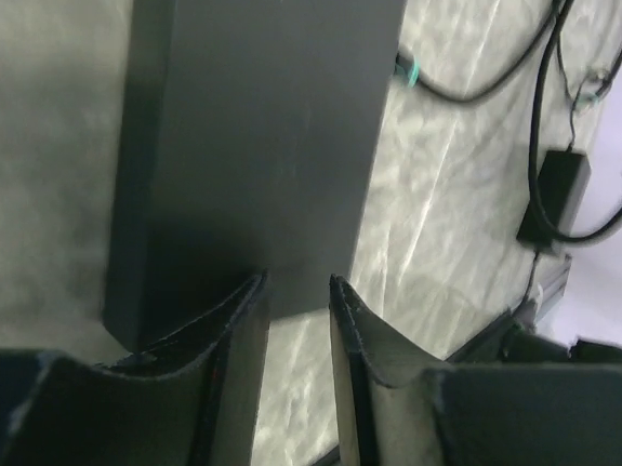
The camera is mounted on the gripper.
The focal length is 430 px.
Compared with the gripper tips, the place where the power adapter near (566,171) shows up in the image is higher.
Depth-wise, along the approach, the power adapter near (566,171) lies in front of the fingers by 9.6 inches.
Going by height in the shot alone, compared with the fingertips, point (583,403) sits lower.
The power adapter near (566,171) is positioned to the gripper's right.
